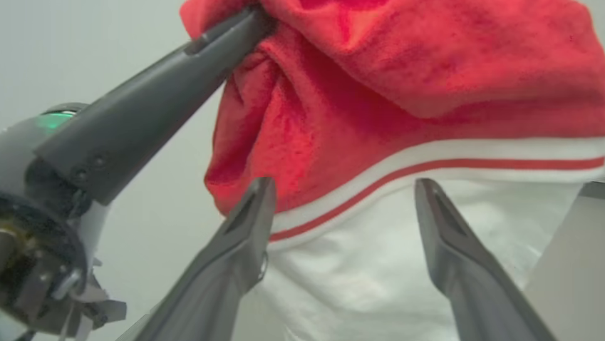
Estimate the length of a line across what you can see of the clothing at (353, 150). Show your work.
True span ~ 13.8 cm
Edge pixels: (214, 133), (589, 179)
Apparent span = sqrt((589 - 214)**2 + (179 - 133)**2) = 378 px
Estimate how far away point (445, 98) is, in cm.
11.1
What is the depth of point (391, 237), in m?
0.13
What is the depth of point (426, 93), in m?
0.11
